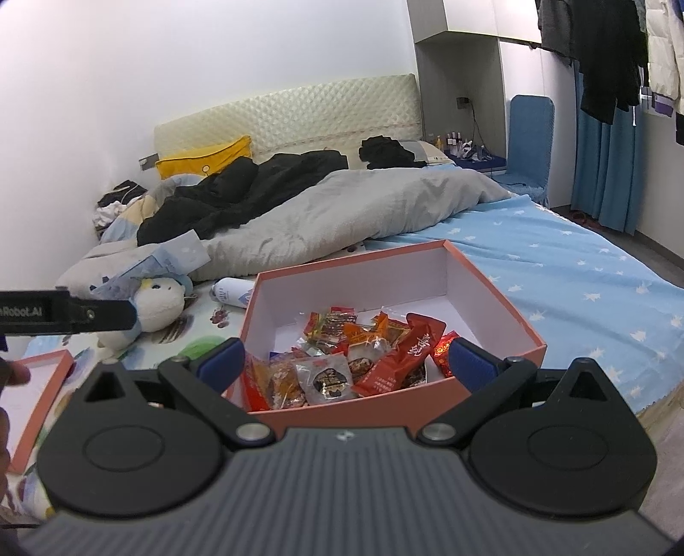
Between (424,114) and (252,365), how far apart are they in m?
2.12

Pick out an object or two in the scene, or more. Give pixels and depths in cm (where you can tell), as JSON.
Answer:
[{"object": "box lid", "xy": [38, 397]}, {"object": "pink open box", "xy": [502, 301], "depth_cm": 36.6}, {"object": "red long packet", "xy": [402, 359], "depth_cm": 38.8}]

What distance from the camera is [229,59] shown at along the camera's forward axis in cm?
171.0

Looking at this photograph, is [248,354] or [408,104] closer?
[248,354]

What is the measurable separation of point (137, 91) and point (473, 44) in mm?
2364

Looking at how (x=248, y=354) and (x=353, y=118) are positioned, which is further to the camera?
(x=353, y=118)

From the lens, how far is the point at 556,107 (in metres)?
1.66

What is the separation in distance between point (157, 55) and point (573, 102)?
3008 millimetres

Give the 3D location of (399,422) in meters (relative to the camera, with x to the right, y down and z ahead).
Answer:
(0.051, 0.153, 0.278)

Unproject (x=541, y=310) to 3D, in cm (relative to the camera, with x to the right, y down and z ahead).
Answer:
(34.5, 8.0, 48.1)

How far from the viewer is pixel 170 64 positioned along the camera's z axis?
5.363 ft

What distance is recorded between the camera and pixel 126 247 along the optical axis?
3.258 ft

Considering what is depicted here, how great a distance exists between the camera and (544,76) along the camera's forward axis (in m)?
1.55

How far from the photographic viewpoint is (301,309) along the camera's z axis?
572mm

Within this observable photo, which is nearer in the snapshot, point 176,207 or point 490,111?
point 176,207

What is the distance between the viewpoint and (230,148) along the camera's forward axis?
178.2 centimetres

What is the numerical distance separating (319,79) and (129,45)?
1.50 meters

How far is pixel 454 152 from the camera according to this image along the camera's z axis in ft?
6.61
